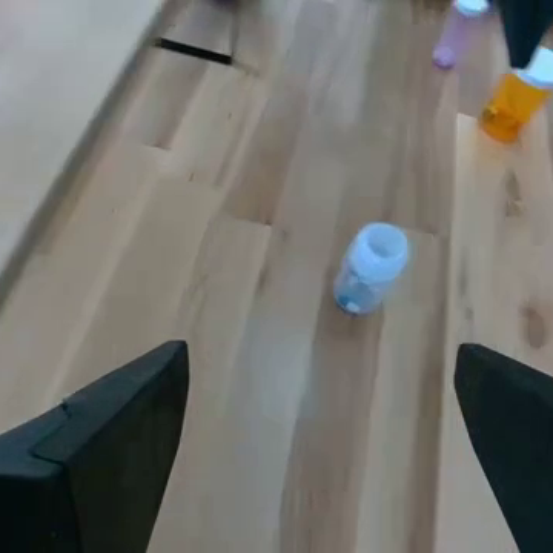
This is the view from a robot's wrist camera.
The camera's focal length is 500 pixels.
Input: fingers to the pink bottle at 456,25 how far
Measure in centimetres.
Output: 44.7
